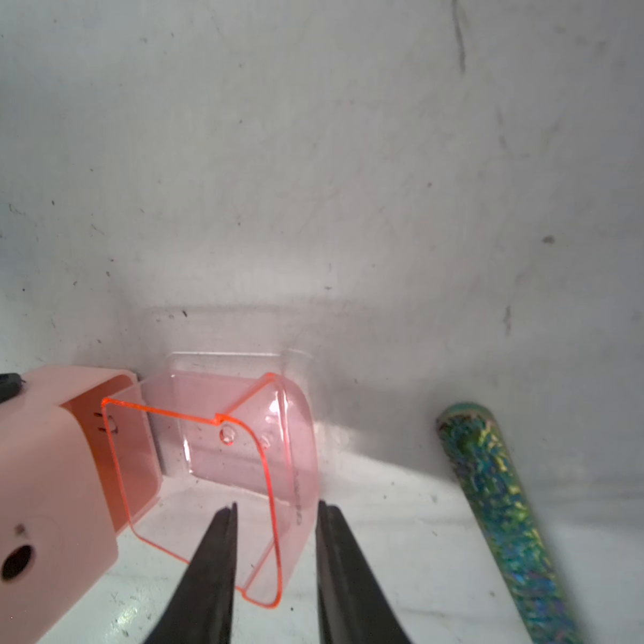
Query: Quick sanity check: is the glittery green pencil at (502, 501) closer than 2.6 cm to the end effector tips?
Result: No
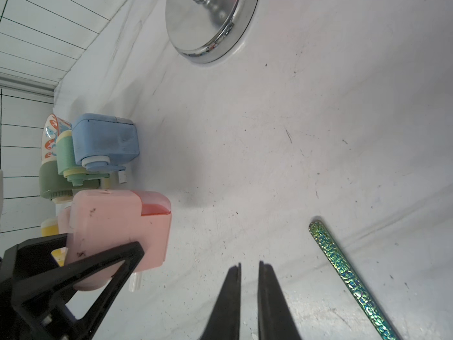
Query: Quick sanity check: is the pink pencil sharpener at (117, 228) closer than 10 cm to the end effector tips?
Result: No
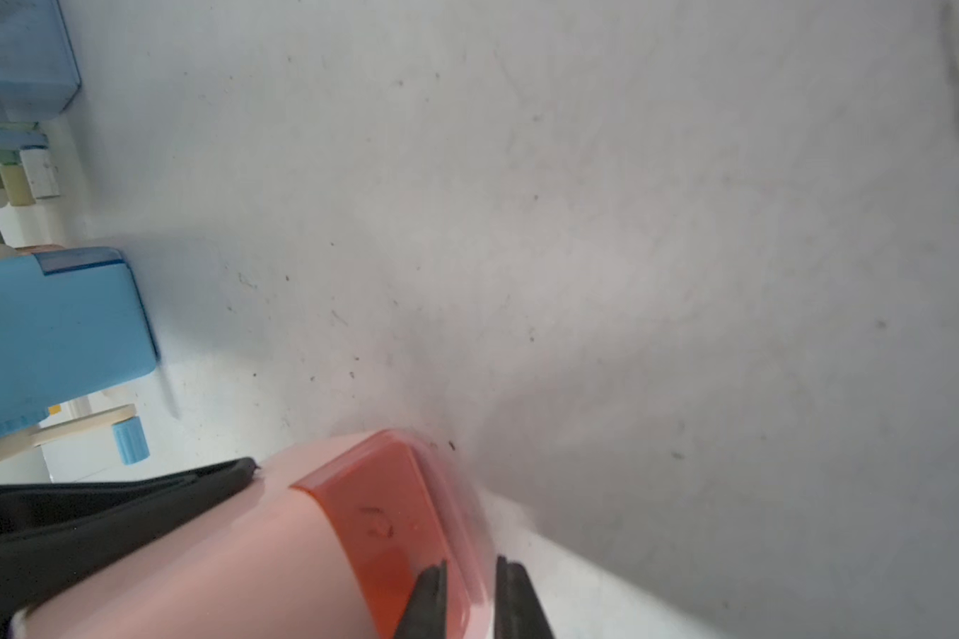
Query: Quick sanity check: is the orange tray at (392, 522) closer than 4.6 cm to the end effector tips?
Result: Yes
